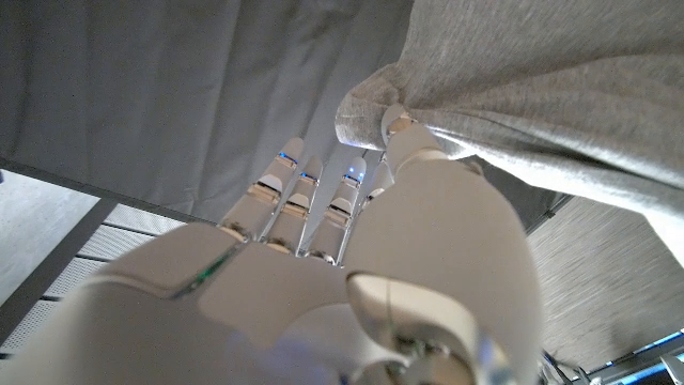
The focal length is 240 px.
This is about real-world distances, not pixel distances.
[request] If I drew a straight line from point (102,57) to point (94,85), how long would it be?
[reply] I get 0.062 m.
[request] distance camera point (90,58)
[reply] Maybe 0.474 m.
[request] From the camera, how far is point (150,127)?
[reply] 0.557 m, roughly.
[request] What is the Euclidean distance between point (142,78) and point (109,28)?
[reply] About 0.085 m apart.
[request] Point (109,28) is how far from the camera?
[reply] I'd estimate 0.452 m.
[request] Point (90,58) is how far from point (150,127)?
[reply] Approximately 0.145 m.
